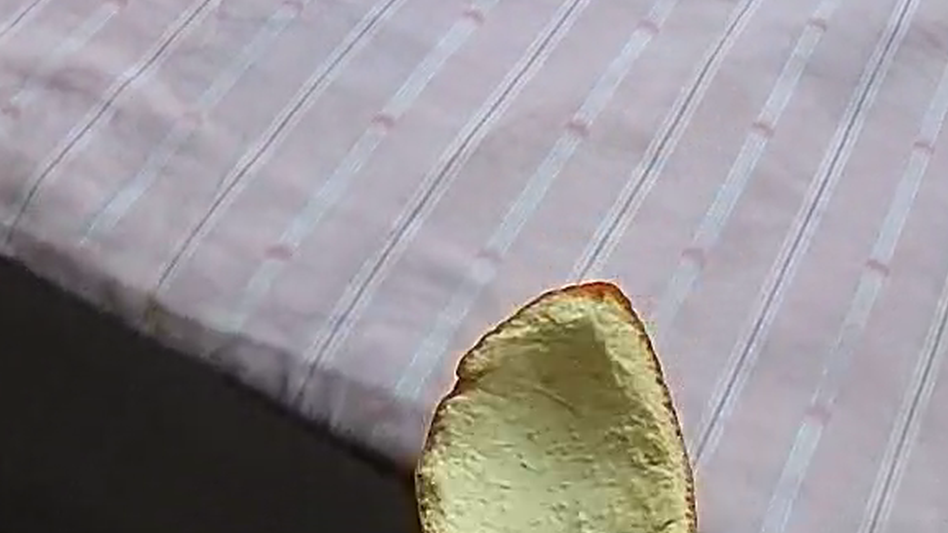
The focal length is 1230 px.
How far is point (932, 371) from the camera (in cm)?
30.5
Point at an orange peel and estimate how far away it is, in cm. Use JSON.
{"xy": [556, 481], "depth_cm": 16.6}
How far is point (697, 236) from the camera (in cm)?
31.4
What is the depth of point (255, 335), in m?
0.279
